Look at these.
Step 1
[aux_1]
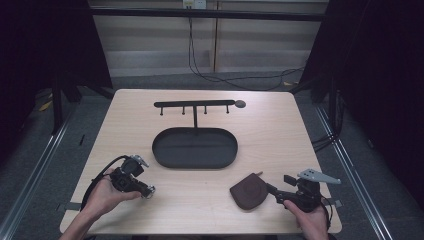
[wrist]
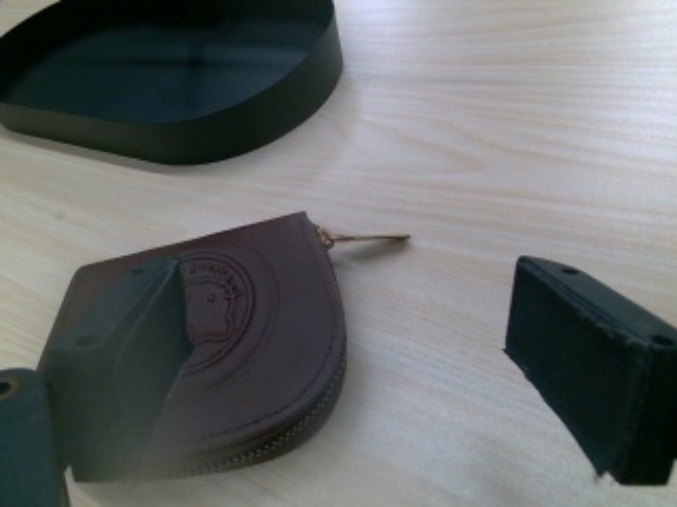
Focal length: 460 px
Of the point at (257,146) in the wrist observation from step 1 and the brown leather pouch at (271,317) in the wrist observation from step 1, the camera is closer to the brown leather pouch at (271,317) in the wrist observation from step 1.
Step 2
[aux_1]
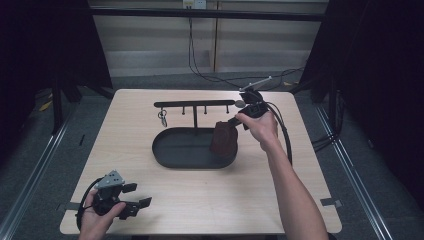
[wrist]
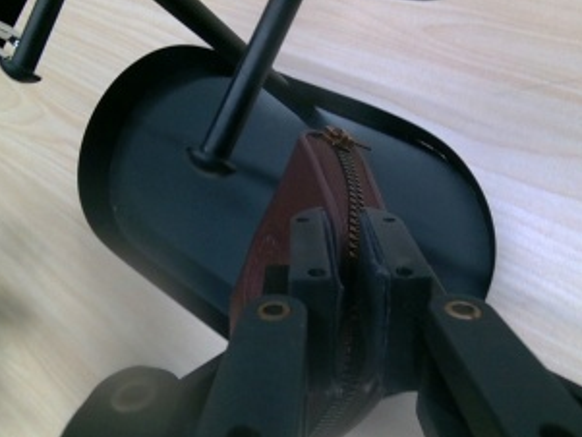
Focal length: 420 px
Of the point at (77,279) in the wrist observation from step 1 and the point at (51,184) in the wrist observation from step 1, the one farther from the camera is the point at (51,184) in the wrist observation from step 1.
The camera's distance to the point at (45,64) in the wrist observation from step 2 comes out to 40 cm.
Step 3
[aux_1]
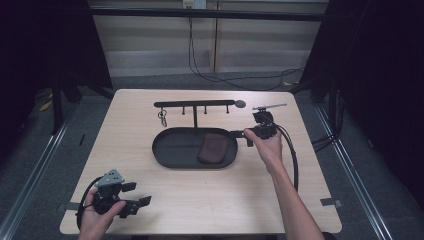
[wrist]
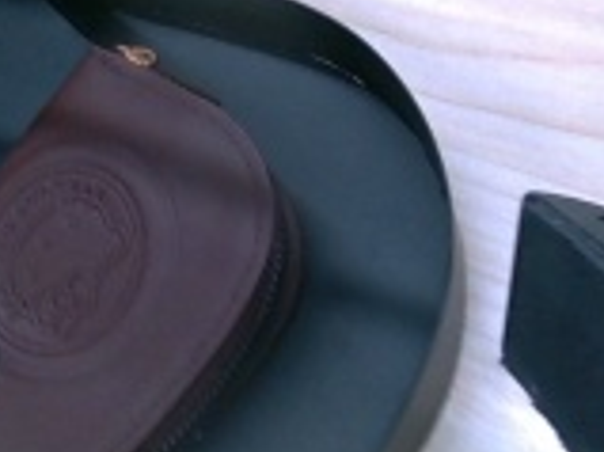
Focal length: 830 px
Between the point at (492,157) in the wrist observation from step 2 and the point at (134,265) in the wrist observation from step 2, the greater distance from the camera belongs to the point at (134,265) in the wrist observation from step 2.
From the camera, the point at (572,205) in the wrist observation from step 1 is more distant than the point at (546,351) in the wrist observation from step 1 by 10 cm.
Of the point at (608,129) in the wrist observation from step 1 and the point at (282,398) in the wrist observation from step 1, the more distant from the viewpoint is the point at (608,129) in the wrist observation from step 1.
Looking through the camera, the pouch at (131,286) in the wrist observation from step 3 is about 18 cm away.
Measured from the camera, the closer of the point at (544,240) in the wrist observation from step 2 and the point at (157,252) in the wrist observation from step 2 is the point at (544,240) in the wrist observation from step 2.
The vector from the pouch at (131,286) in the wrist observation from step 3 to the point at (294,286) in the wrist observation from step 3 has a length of 4 cm.
